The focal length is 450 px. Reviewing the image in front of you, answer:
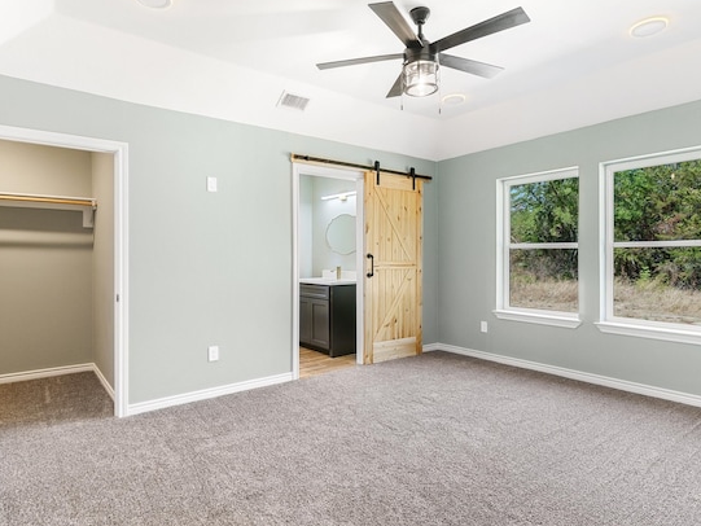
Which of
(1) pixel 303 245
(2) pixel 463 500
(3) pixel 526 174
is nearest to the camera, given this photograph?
(2) pixel 463 500

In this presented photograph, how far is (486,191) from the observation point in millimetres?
5133

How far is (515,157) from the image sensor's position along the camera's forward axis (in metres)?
4.84

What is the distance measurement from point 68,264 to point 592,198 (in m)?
5.26

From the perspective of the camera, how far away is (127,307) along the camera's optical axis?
3440 millimetres

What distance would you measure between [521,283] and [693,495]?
290cm

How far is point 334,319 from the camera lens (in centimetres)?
537

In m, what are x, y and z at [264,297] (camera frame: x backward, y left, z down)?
(-4.19, 0.80, 0.32)

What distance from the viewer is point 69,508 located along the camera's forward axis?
7.17ft

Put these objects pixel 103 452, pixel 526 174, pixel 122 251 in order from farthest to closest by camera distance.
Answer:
pixel 526 174
pixel 122 251
pixel 103 452

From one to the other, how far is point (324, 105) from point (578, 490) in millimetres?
3568

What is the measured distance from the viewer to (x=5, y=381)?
170 inches

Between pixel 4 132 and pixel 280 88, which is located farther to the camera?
pixel 280 88

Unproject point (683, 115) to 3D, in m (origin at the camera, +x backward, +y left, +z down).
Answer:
(-3.62, -2.67, -1.18)

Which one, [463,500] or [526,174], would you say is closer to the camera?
[463,500]

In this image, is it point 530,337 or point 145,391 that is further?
point 530,337

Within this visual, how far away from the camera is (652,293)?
398 centimetres

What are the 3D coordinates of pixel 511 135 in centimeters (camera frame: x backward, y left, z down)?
(-476, -170, -135)

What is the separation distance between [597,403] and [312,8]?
3615 millimetres

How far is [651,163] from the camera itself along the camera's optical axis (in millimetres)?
3931

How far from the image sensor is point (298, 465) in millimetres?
2610

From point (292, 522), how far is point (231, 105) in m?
3.17

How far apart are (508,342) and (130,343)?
12.3 ft
